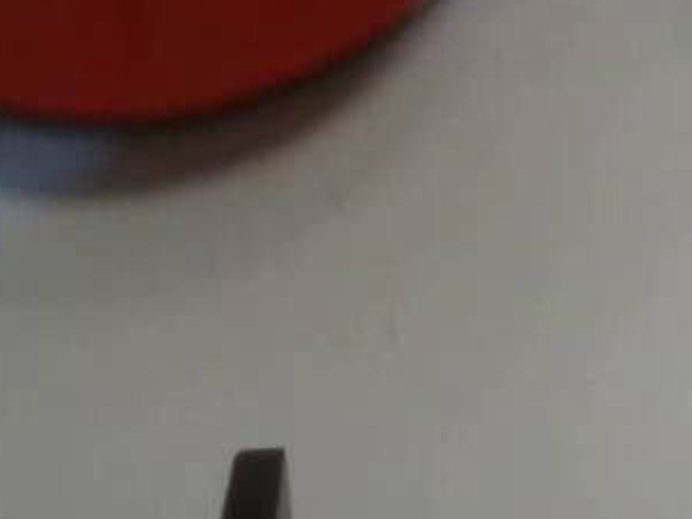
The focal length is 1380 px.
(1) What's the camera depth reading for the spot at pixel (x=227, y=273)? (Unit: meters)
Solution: 0.385 meters.
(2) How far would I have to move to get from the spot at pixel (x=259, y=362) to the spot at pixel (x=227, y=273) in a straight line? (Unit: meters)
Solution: 0.027 meters.
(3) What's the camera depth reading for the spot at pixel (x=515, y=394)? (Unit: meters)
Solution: 0.371 meters.
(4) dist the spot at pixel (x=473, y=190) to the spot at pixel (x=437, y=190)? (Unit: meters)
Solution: 0.010 meters.
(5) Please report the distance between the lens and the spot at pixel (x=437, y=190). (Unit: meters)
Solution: 0.391 meters.
